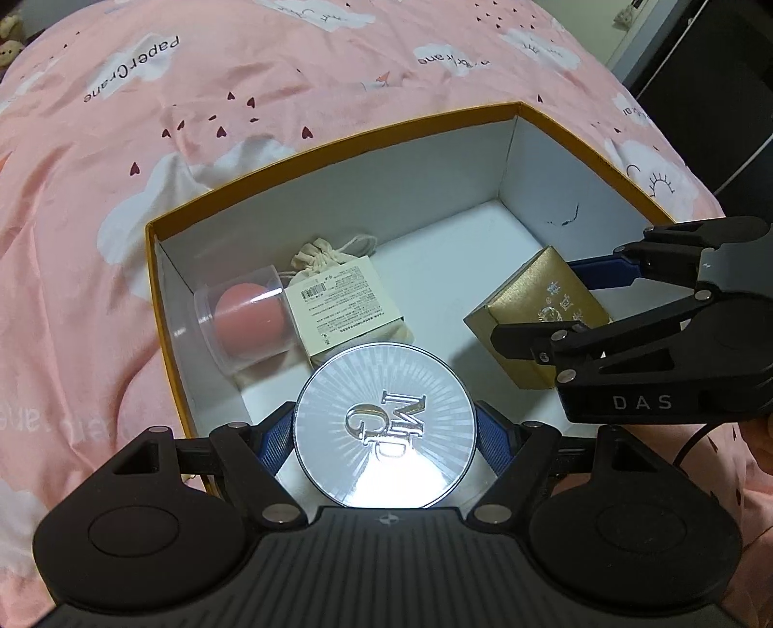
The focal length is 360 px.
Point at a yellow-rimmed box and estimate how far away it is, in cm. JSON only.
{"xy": [460, 197], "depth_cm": 31.5}
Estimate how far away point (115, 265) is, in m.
0.22
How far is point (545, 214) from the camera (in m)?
0.30
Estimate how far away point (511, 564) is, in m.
0.05
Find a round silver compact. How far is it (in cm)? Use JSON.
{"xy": [385, 419], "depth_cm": 13.9}
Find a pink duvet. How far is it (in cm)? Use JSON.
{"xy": [138, 105], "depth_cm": 31.5}
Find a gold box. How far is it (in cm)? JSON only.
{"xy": [543, 291], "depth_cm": 18.1}
